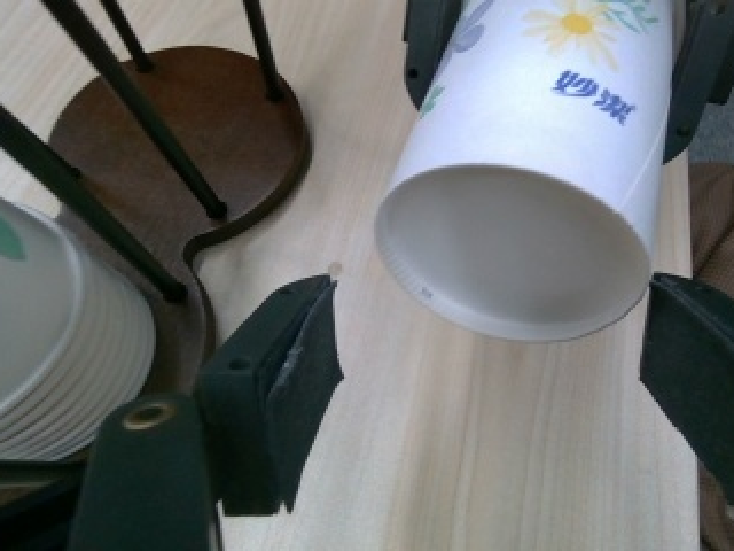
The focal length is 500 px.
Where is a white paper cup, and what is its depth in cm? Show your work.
Location: (514, 221)
Edges: (404, 150), (660, 177)
Size in the image = √((660 − 404)² + (177 − 150)²) = 257 px
Actual size ≈ 4.7 cm
Depth = focal length × actual size / size in the image = 500 × 4.7 / 257 = 9.1 cm
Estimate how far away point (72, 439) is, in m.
0.152
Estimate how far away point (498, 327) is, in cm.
11.8
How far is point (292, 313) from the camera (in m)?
0.080
